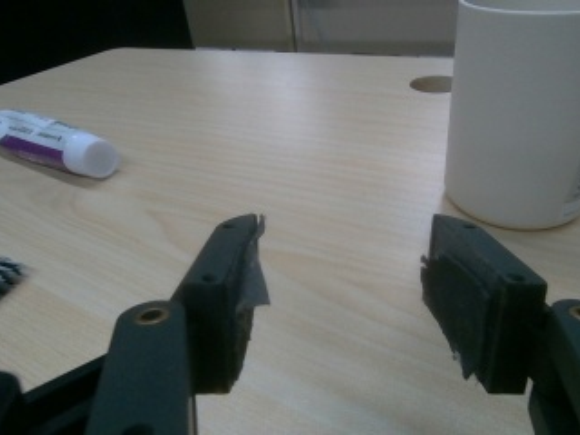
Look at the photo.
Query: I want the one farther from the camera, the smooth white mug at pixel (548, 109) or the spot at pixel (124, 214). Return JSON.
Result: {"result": "spot at pixel (124, 214)"}
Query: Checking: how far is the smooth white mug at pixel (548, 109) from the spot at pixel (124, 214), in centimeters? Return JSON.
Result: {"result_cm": 22.4}
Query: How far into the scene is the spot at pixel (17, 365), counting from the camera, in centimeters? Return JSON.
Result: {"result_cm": 16.3}
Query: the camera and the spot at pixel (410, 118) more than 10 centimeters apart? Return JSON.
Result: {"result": true}
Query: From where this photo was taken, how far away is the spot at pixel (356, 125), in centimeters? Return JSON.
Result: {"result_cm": 28.9}
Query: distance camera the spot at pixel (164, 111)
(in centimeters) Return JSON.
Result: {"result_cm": 38.3}
